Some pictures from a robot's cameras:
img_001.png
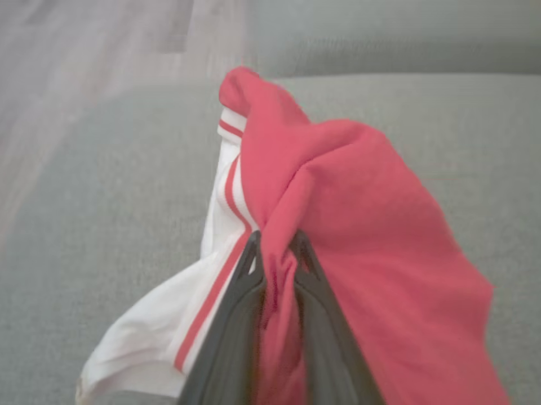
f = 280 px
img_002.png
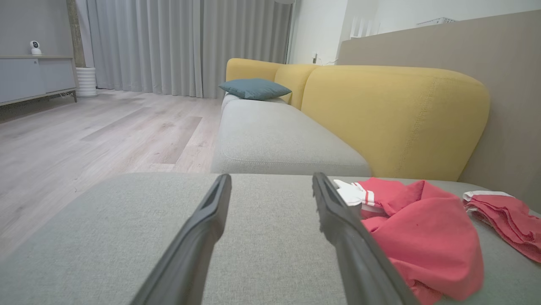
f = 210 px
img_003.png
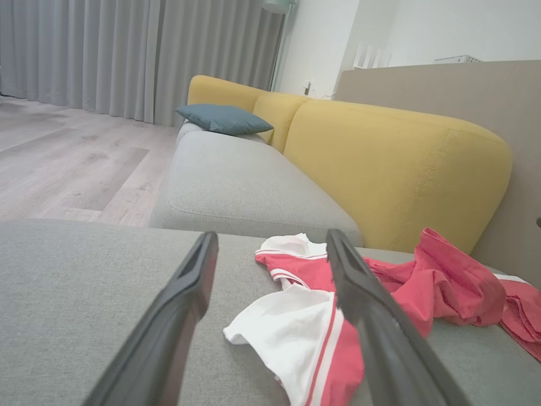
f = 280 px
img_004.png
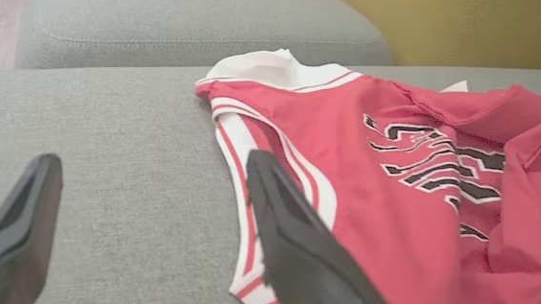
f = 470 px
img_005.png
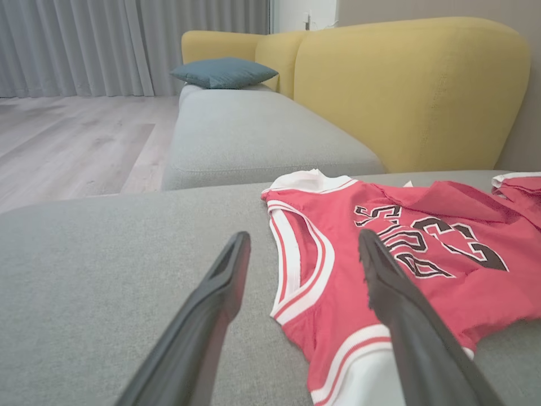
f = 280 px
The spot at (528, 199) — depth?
The estimated depth of the spot at (528, 199) from the camera is 34.0 cm.
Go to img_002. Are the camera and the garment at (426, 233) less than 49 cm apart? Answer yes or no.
yes
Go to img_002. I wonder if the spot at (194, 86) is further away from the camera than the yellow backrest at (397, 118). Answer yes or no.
yes
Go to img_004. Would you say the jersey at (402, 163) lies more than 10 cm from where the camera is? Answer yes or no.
yes
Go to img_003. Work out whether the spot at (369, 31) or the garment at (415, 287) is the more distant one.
Depth comparison of the spot at (369, 31) and the garment at (415, 287): the farther is the spot at (369, 31).
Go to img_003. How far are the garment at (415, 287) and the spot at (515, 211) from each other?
The 3D distance between the garment at (415, 287) and the spot at (515, 211) comes to 63.6 cm.
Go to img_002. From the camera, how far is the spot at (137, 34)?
As far as I can tell, the spot at (137, 34) is 305.8 cm from the camera.
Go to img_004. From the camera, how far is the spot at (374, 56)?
The image puts the spot at (374, 56) at a depth of 75.2 cm.
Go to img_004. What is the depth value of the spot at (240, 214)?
The spot at (240, 214) sits 27.2 cm from the camera.
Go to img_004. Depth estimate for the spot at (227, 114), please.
The camera is separated from the spot at (227, 114) by 33.2 cm.
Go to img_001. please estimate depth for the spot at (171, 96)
The distance from the camera to the spot at (171, 96) is 27.3 cm.
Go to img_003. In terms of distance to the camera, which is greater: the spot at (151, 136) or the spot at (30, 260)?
Between the spot at (151, 136) and the spot at (30, 260), the greater distance from the camera belongs to the spot at (151, 136).
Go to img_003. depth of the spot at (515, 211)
The range from the camera to the spot at (515, 211) is 72.7 cm.
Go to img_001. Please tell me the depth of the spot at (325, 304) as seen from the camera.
The range from the camera to the spot at (325, 304) is 6.8 cm.
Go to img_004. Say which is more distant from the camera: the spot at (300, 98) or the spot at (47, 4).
Between the spot at (300, 98) and the spot at (47, 4), the one lying at greater depth is the spot at (47, 4).
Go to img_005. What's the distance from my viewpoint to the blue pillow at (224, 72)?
The distance between the lens and the blue pillow at (224, 72) is 160.5 cm.
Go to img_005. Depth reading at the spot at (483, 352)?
The distance from the camera to the spot at (483, 352) is 19.1 cm.
